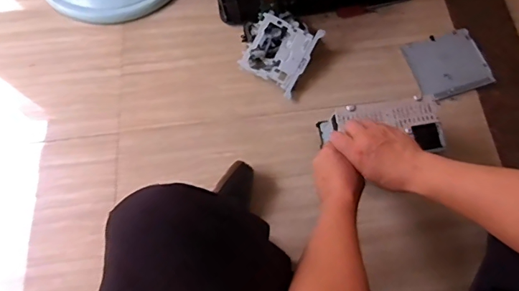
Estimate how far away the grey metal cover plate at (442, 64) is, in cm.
100.5
